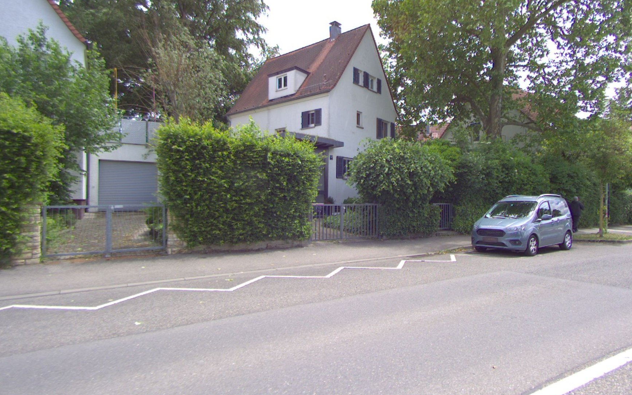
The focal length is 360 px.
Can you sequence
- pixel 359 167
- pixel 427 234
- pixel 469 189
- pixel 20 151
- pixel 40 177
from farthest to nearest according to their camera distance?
pixel 469 189 > pixel 427 234 > pixel 359 167 > pixel 40 177 > pixel 20 151

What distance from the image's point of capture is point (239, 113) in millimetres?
24641

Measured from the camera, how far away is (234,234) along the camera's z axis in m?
9.63

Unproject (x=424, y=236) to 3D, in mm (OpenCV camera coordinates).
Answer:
(4014, 1370, 13204)

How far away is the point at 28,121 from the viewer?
287 inches

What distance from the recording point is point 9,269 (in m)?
7.19

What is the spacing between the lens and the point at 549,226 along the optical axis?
10826 millimetres

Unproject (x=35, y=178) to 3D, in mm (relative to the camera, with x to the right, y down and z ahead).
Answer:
(-5809, -388, 7584)

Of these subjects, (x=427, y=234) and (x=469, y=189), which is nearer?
(x=427, y=234)

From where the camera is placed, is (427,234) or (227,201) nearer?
(227,201)

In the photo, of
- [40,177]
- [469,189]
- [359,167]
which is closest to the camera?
[40,177]

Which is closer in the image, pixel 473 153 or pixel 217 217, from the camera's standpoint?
pixel 217 217

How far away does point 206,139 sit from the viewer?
917cm

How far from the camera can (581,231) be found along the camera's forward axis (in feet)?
51.6

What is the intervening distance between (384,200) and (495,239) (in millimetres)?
3714

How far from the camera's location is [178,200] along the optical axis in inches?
348

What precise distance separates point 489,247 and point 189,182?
359 inches

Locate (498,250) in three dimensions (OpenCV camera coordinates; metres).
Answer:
(5.50, 1.55, 10.77)

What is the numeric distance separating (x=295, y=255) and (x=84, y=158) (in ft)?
40.5

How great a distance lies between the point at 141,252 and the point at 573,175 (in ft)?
67.0

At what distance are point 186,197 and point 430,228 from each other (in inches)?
353

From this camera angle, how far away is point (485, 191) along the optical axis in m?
15.2

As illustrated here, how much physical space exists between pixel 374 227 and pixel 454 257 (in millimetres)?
3412
